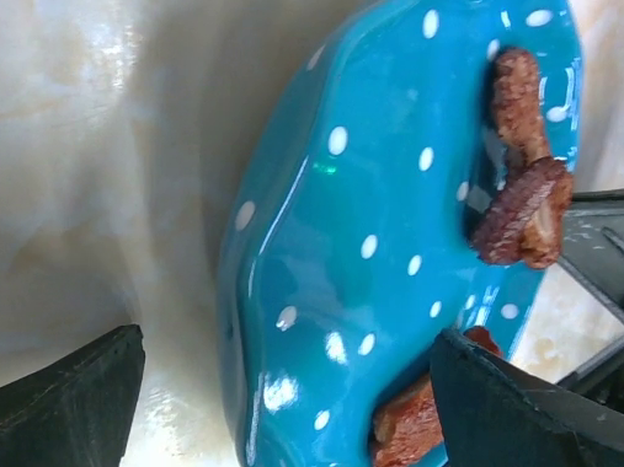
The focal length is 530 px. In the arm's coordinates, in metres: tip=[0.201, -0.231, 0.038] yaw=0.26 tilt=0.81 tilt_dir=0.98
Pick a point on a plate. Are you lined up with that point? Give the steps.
Plate: pixel (353, 273)
Where the gripper would land if lowered vertically: (277, 339)
Gap right in the picture ≈ 0.030 m
Gap up in the picture ≈ 0.013 m
Picture right, in the arm's axes = (cos(yaw), sin(yaw)) = (cos(0.26), sin(0.26)) = (0.966, 0.257)
Picture up, in the arm's axes = (-sin(yaw), cos(yaw)) = (-0.257, 0.966)
Move = gap right × picture right + gap up × picture up = 0.030 × (0.966, 0.257) + 0.013 × (-0.257, 0.966) = (0.026, 0.020) m
Goal = tip + move = (0.201, -0.231) + (0.026, 0.020) = (0.227, -0.211) m
Distance to move = √(0.026² + 0.020²) = 0.033 m
Lined up (within 0.02 m)? 0.033 ≥ 0.02, so no
